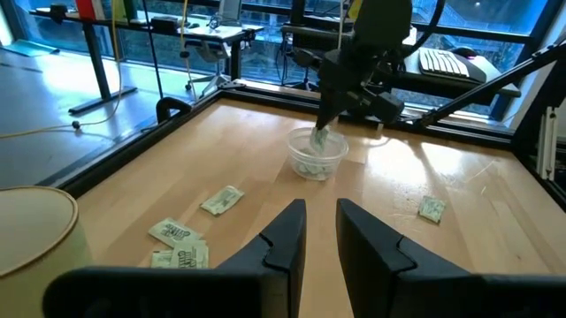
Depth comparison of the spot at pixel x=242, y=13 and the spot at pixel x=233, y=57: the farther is the spot at pixel x=242, y=13.
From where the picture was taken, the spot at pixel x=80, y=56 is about 13.0 ft away.
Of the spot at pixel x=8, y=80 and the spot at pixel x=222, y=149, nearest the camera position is the spot at pixel x=222, y=149.
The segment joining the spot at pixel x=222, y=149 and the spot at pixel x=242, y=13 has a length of 10.4 ft.
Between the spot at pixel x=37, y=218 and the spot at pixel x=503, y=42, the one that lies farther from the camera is the spot at pixel x=503, y=42.
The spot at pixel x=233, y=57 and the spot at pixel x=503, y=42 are 8.8 ft apart.
